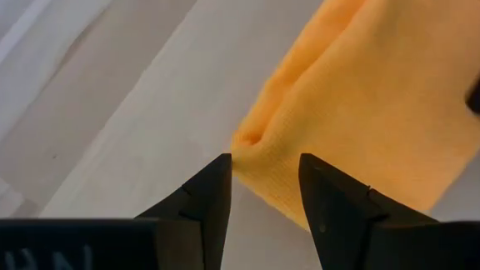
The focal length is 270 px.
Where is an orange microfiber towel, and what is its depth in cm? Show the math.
Location: (361, 106)
Edge pixels: (297, 39), (469, 160)
Size in pixels = √((469 - 297)² + (160 - 39)²) = 210 px
Physical size ≈ 10.7 cm
Depth = focal length × physical size / size in pixels = 270 × 10.7 / 210 = 13.8 cm
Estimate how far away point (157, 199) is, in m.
0.155
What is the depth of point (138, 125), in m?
0.162
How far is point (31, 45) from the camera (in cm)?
17.4
